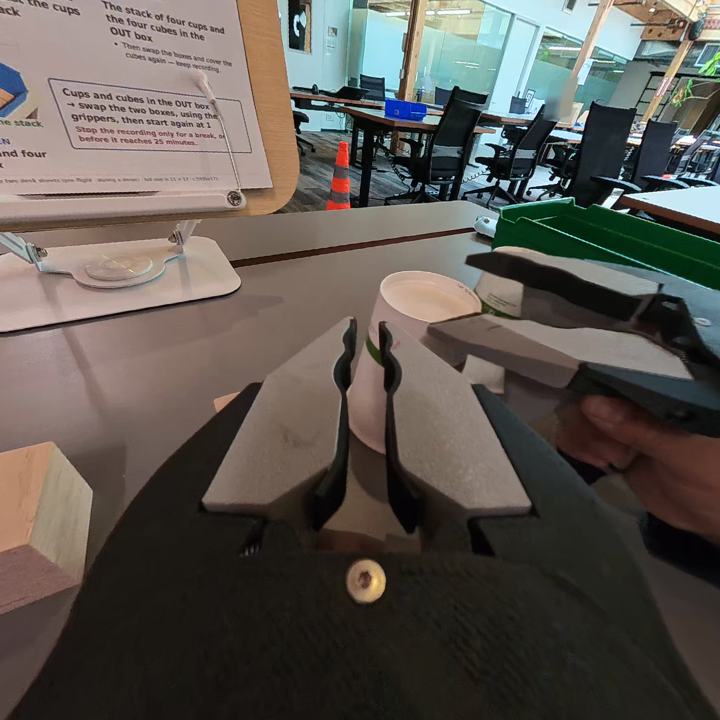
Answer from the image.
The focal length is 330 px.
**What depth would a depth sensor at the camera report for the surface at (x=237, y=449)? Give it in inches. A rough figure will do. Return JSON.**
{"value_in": 3}

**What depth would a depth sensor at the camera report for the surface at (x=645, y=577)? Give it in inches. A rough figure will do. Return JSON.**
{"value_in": 8}

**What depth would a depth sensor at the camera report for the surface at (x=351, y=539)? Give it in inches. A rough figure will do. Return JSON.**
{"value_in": 8}

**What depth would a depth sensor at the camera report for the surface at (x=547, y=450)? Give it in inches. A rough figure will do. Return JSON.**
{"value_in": 3}

